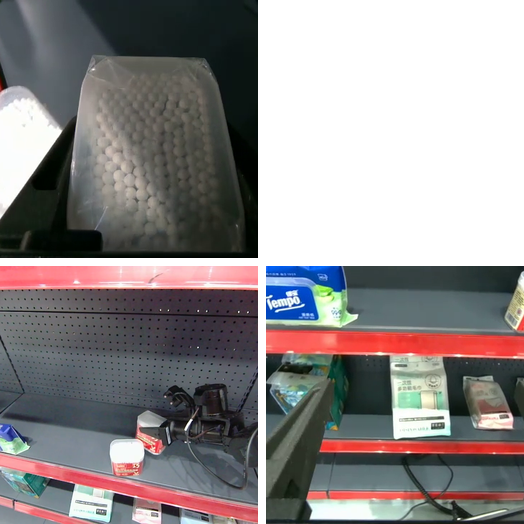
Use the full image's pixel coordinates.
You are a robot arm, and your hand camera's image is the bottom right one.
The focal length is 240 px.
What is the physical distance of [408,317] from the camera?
1.387 ft

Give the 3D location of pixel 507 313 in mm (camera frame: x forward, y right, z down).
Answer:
(405, 202, -145)

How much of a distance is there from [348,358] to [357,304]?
0.387m

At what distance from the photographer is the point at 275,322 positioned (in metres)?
0.398

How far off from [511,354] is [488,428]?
0.374 m

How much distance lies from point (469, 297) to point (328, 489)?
0.933m

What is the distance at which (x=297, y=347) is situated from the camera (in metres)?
0.413

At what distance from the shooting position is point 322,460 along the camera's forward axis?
3.533 ft

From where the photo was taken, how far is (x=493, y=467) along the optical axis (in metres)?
1.057

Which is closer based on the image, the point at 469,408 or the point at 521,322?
the point at 521,322

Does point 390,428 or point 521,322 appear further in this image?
point 390,428

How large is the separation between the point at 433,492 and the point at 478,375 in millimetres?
544

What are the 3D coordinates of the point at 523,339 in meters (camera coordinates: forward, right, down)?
(0.392, 0.224, -0.096)

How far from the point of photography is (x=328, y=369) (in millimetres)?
638

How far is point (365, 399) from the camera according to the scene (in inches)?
31.89

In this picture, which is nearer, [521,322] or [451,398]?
[521,322]

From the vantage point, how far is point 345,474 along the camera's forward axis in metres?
1.049

